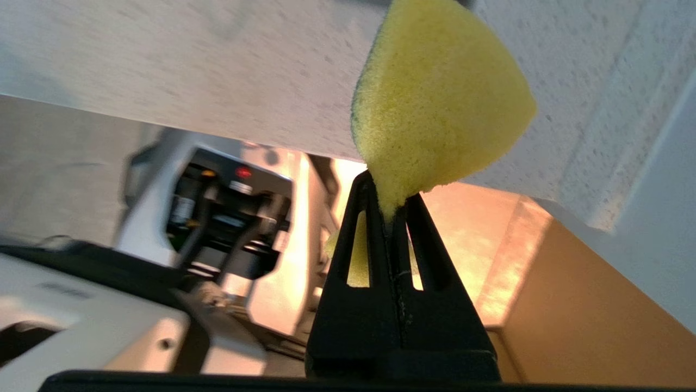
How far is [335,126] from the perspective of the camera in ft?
0.806

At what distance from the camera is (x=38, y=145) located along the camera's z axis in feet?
3.781

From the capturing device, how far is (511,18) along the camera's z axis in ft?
0.708

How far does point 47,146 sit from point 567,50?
147.9 centimetres

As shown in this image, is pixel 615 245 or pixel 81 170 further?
pixel 81 170

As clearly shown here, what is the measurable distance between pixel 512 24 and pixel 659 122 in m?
0.101

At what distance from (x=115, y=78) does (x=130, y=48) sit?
0.023 m

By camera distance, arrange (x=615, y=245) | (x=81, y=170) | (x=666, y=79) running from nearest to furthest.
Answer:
1. (x=666, y=79)
2. (x=615, y=245)
3. (x=81, y=170)

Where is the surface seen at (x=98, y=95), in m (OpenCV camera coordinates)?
(-0.172, -0.070, 0.238)

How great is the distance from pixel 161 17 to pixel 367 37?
5.15 inches

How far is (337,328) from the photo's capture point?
74 mm

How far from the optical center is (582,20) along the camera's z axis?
0.704 feet

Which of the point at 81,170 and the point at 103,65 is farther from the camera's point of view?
the point at 81,170

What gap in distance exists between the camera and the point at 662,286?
187 millimetres

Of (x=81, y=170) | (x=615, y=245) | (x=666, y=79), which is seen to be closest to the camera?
(x=666, y=79)

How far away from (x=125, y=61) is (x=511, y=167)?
0.907 feet

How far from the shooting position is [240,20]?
219mm

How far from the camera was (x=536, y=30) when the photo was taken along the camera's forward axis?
0.218 m

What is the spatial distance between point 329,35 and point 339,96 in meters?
0.038

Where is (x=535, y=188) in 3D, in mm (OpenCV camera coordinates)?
(139, -7, 261)

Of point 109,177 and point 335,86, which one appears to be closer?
point 335,86

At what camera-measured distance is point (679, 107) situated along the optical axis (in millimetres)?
194

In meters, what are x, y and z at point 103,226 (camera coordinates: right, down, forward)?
(-0.870, 0.098, 1.229)
